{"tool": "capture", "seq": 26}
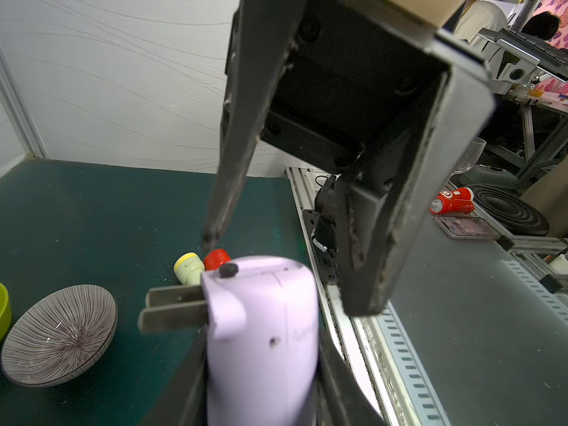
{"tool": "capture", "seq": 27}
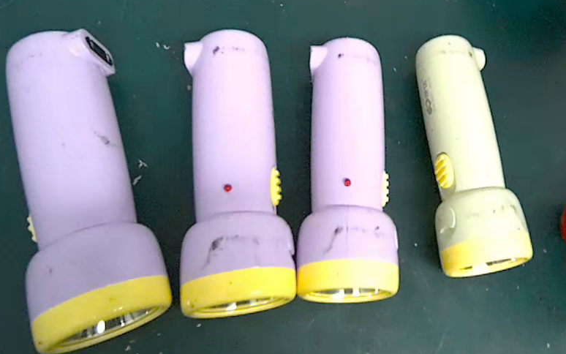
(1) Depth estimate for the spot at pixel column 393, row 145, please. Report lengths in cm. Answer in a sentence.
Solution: Its depth is about 26.8 centimeters.
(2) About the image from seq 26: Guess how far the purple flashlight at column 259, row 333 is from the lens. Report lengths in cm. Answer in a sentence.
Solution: The purple flashlight at column 259, row 333 sits about 6.8 centimeters away.
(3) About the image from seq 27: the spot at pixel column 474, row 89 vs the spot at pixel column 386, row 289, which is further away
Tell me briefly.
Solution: The spot at pixel column 474, row 89, I'd say.
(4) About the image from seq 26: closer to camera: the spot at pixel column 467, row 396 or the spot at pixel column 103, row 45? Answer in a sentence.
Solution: I'd say the spot at pixel column 467, row 396.
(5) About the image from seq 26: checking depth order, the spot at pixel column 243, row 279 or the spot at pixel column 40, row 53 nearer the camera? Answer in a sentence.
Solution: That would be the spot at pixel column 243, row 279.
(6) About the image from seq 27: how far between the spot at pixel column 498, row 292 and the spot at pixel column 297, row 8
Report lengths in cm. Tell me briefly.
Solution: ~18.6 centimeters
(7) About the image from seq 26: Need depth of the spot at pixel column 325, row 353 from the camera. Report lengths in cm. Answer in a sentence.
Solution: The spot at pixel column 325, row 353 sits about 8.0 centimeters away.
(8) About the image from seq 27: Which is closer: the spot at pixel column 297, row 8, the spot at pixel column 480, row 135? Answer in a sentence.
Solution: The spot at pixel column 480, row 135 is nearer the lens.
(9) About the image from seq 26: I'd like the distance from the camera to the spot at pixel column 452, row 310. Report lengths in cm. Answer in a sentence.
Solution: I'd estimate 47.1 centimeters.
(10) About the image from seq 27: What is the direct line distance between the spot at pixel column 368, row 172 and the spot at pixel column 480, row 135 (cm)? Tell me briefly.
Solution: About 6.4 centimeters.
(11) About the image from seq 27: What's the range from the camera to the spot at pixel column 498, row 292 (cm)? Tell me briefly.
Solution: Somewhere near 24.9 centimeters.
